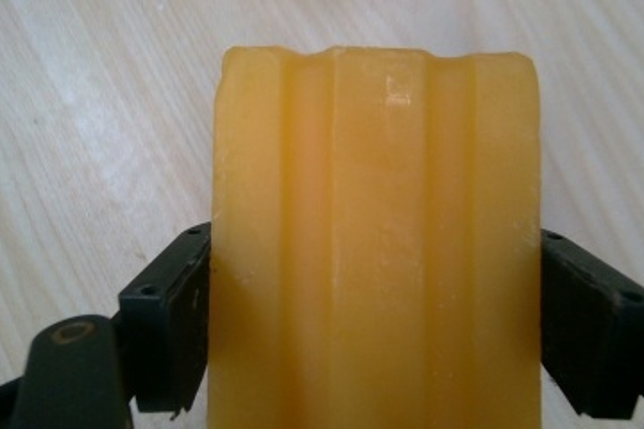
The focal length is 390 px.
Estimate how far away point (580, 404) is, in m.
0.07
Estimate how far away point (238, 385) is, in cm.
7.8
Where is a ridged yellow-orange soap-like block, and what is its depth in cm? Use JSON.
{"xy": [376, 242], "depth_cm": 7.7}
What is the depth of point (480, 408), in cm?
7.7
